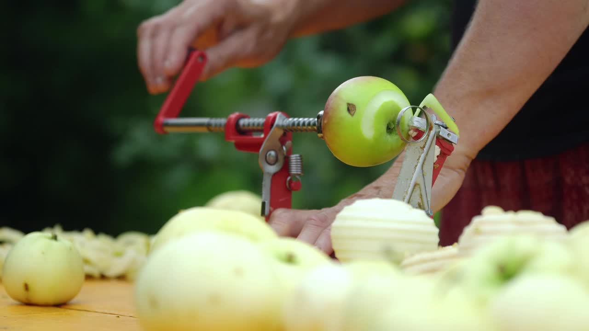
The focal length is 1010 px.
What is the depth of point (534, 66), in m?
0.806
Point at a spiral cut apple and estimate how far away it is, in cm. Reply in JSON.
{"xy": [382, 231], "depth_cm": 60.5}
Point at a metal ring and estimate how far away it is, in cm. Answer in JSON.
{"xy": [399, 123], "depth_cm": 71.1}
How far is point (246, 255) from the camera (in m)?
0.524
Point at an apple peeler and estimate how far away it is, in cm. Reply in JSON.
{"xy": [281, 144], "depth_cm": 87.1}
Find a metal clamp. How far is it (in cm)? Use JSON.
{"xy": [271, 161], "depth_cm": 86.8}
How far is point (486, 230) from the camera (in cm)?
56.6
